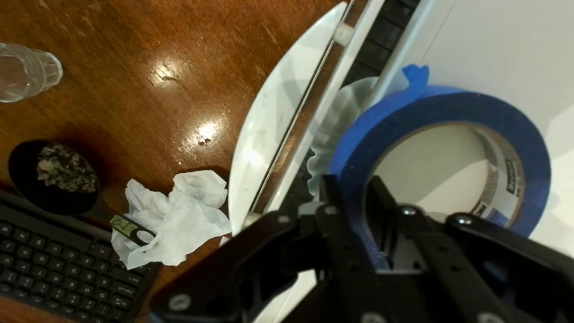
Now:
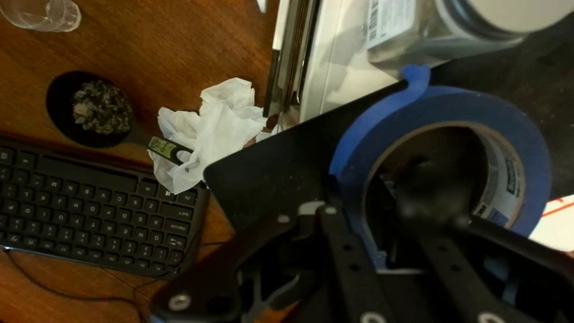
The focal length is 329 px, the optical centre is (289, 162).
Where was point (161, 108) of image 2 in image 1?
[131, 180]
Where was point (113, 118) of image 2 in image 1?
[79, 178]
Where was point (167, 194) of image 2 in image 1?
[120, 260]
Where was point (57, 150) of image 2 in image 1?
[13, 195]
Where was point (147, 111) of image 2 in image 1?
[116, 178]
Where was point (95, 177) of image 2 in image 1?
[49, 231]
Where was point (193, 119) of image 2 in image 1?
[160, 203]
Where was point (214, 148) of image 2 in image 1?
[175, 239]
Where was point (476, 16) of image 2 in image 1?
out of view
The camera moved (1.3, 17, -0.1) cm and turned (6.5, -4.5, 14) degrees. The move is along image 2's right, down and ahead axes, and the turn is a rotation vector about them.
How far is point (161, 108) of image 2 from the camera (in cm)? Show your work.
Match in image 1: (131, 180)
Lens distortion: small
With the camera's turn undone = (131, 180) rotated by (-6.5, 4.5, -14) degrees = (172, 251)
Disparity in y = 251 - 108 = 143 px
Pixels from centre = 251 - 162 = 89 px
Depth = (focal length * move down - pixels from centre * move ahead) / disparity = (329 * 17 - 89 * (-0.1)) / 143 = (5593 - (-8.9)) / 143 = 5601.9 / 143 = 39.2 cm
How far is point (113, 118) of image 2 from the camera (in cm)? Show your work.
Match in image 1: (79, 178)
Lens distortion: small
With the camera's turn undone = (79, 178) rotated by (-6.5, 4.5, -14) degrees = (124, 260)
Disparity in y = 260 - 118 = 142 px
Pixels from centre = 260 - 162 = 98 px
Depth = (focal length * move down - pixels from centre * move ahead) / disparity = (329 * 17 - 98 * (-0.1)) / 142 = (5593 - (-9.8)) / 142 = 5602.8 / 142 = 39.5 cm
